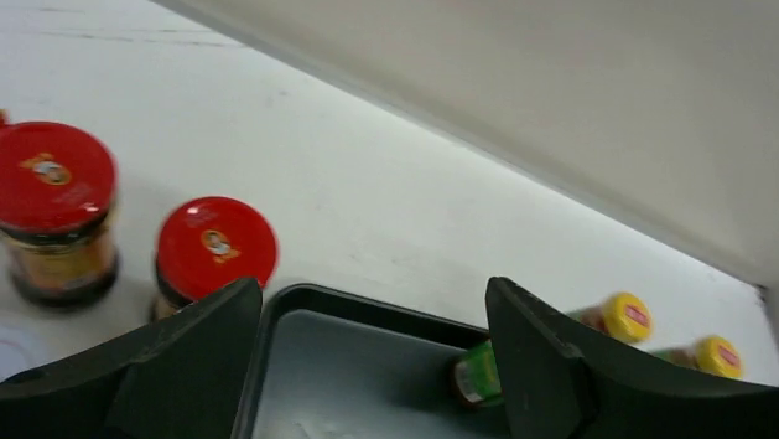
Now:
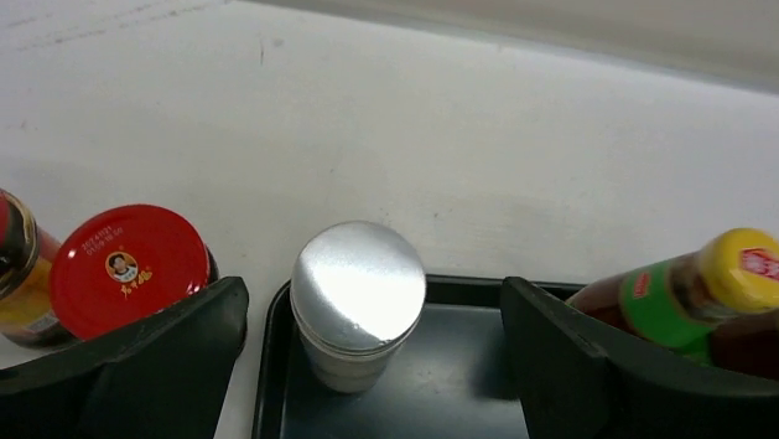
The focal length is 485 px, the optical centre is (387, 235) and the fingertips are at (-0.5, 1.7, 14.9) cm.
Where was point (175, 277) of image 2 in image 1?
[255, 260]
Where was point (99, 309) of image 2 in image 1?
[196, 270]
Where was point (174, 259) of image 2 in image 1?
[256, 246]
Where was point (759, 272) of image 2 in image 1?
[634, 319]
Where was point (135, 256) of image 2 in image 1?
[227, 236]
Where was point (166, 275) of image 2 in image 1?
[248, 257]
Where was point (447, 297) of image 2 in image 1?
[396, 325]
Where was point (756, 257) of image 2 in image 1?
[632, 310]
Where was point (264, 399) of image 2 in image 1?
[253, 385]
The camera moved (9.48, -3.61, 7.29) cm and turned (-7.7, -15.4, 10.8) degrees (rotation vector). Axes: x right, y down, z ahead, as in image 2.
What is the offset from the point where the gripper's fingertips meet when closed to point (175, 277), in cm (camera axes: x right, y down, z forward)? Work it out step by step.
Same point in image 1: (255, 260)
Lens distortion: small
Corrected for the turn = (255, 260) rotated by (7.7, 15.4, -10.8) degrees = (389, 206)
Shift in x = 389 - 175 = 214 px
Pixels from centre = 389 - 387 = 2 px
Depth = (focal length × move right - pixels from centre × move ahead) / shift = (485 × 9.48 - 2 × 7.29) / 214 = (4597.8 - 14.58) / 214 = 4583.22 / 214 = 21.4 cm
Right of the camera = (x - centre x) × depth / focal length = (175 - 387) × 21.4 / 485 = -9.4 cm
Down from the camera = (y - centre y) × depth / focal length = (277 - 235) × 21.4 / 485 = 1.9 cm
Offset = (right, down, depth) - fingertips = (-9.4, 1.9, 21.4) - (-0.5, 1.7, 14.9) = (-8.9, 0.2, 6.5) cm
Between the fingers? no
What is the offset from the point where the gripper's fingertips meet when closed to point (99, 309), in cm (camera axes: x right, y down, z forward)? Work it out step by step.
Same point in image 1: (196, 270)
Lens distortion: small
Corrected for the turn = (196, 270) rotated by (7.7, 15.4, -10.8) degrees = (338, 226)
Shift in x = 338 - 99 = 239 px
Pixels from centre = 338 - 387 = -49 px
Depth = (focal length × move right - pixels from centre × move ahead) / shift = (485 × 9.48 - (-49) × 7.29) / 239 = (4597.8 - (-357.21)) / 239 = 4955.01 / 239 = 20.7 cm
Right of the camera ≈ -12.4 cm
Down from the camera ≈ 3.2 cm
Offset = (right, down, depth) - fingertips = (-12.4, 3.2, 20.7) - (-0.5, 1.7, 14.9) = (-11.9, 1.5, 5.8) cm
Between the fingers? no
